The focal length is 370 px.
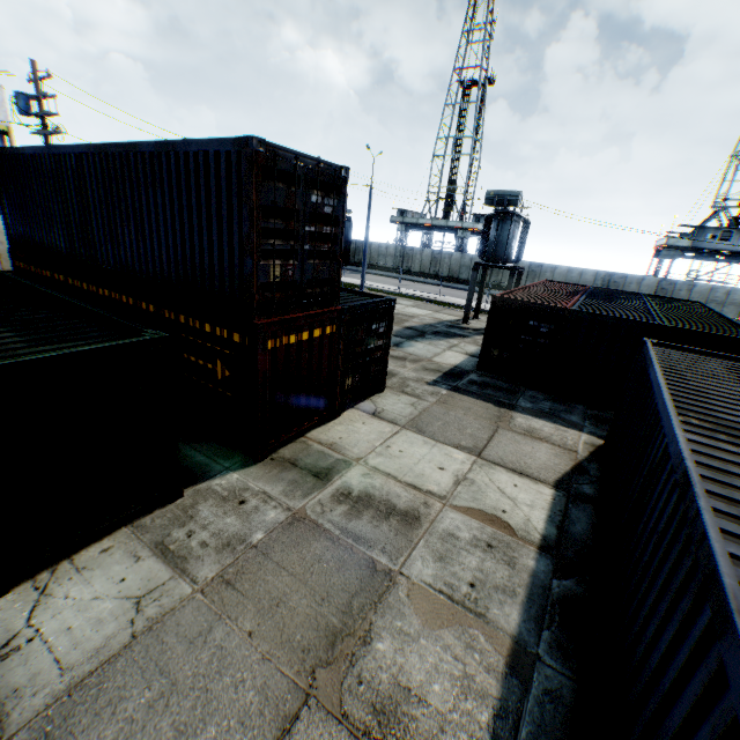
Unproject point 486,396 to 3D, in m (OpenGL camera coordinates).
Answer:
(3.90, -0.87, -12.43)

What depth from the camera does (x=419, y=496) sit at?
730cm

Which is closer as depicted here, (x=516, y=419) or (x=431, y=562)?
(x=431, y=562)

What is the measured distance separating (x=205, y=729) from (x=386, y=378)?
1010cm

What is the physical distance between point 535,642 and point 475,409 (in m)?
6.98

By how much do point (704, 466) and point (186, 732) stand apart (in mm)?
5858

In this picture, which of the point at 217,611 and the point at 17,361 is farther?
the point at 217,611

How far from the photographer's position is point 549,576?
584 cm

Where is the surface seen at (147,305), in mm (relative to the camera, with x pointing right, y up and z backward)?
(-5273, 1520, -8766)

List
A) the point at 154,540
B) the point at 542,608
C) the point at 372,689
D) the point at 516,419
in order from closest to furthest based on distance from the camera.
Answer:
the point at 372,689, the point at 542,608, the point at 154,540, the point at 516,419

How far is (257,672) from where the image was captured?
165 inches

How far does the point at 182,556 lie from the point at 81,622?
49.7 inches

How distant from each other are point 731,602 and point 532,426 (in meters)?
8.95

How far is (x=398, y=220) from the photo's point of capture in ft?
177

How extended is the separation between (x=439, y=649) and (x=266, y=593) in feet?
7.81

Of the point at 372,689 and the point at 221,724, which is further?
the point at 372,689

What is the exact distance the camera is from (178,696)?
12.8 ft

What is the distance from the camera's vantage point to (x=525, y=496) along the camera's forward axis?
7641 millimetres

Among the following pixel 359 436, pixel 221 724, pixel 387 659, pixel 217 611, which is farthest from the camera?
pixel 359 436

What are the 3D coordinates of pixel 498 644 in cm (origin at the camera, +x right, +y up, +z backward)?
(166, -354, -477)

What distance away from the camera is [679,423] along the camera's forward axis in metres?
4.43

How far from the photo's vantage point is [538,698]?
423 centimetres

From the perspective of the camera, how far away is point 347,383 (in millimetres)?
10008
